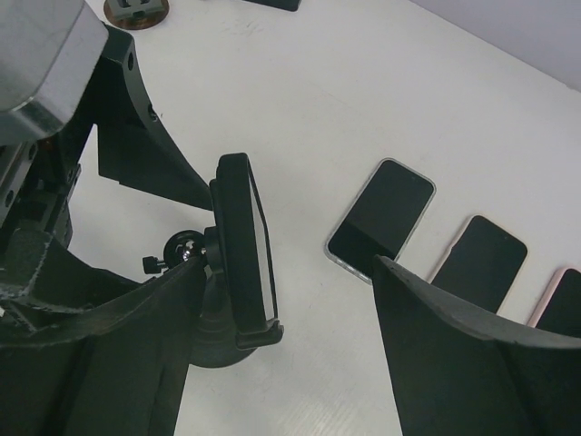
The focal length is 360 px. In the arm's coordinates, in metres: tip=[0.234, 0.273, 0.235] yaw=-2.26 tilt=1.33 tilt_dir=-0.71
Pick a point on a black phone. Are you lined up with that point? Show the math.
Black phone: pixel (557, 312)
Spot straight below the gripper: (278, 337)
Offset right in the image ≈ 0.291 m
Offset up in the image ≈ 0.023 m
Image right, in the arm's axes = (cos(yaw), sin(yaw)) = (cos(-2.26), sin(-2.26)) = (-0.636, -0.772)
Image up, in the arm's axes = (-sin(yaw), cos(yaw)) = (0.772, -0.636)
Move = offset right × image right + offset up × image up = 0.291 × (-0.636, -0.772) + 0.023 × (0.772, -0.636) = (-0.167, -0.239) m
Goal = tip + move = (0.234, 0.273) + (-0.167, -0.239) = (0.067, 0.034) m
Length of the move = √((-0.167)² + (-0.239)²) = 0.292 m
Lined up (within 0.02 m)? 0.292 ≥ 0.02, so no
